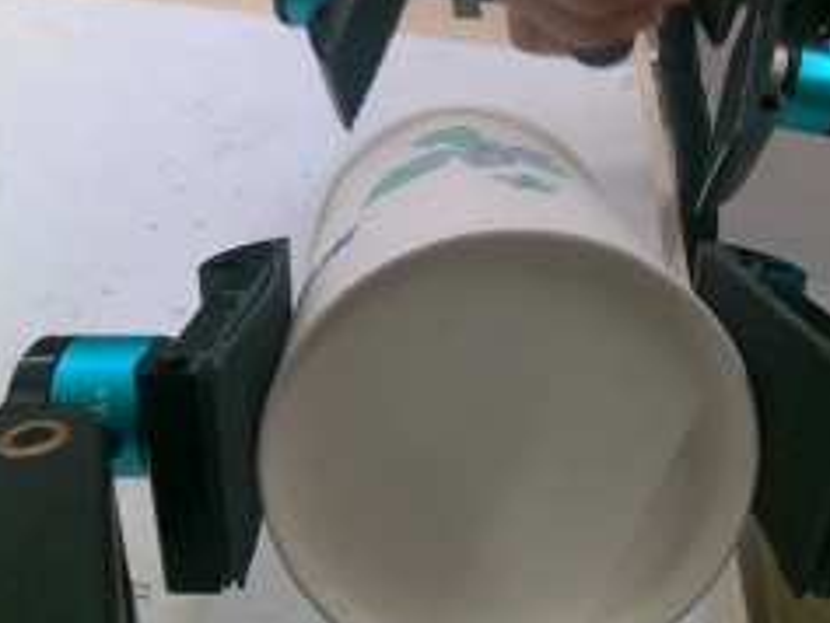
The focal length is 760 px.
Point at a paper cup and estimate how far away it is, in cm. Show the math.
Pixel: (509, 439)
Edges: (291, 346), (754, 472)
Span in pixels = √((754 − 291)² + (472 − 346)²) = 480 px
True span ≈ 5.0 cm
Distance from the camera = focal length × true span ÷ span in pixels = 760 × 5.0 ÷ 480 = 7.9 cm
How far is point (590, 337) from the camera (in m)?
0.08
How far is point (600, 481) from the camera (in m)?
0.08
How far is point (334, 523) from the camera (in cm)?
8.3
